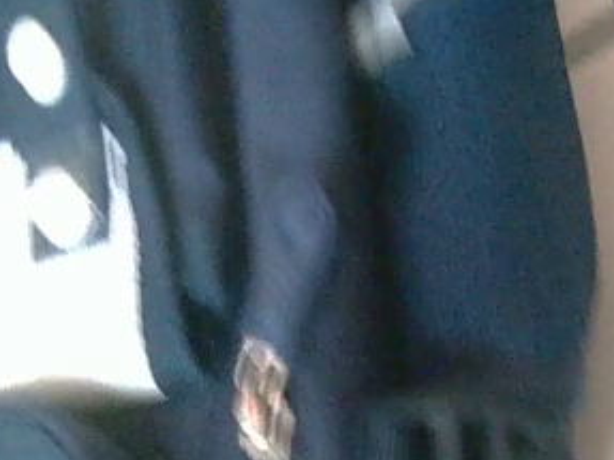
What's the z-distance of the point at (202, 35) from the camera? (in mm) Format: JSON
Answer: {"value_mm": 177}
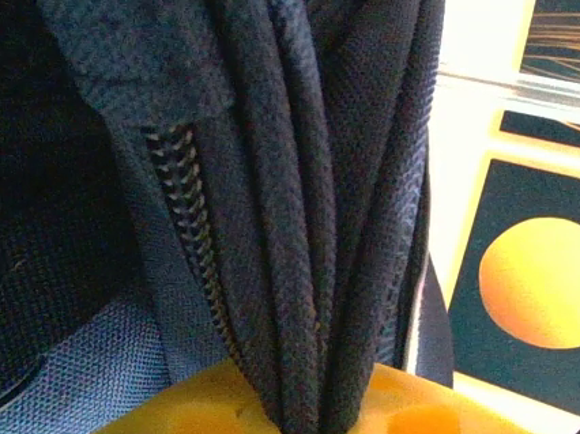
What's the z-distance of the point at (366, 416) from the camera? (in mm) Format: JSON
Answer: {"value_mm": 71}
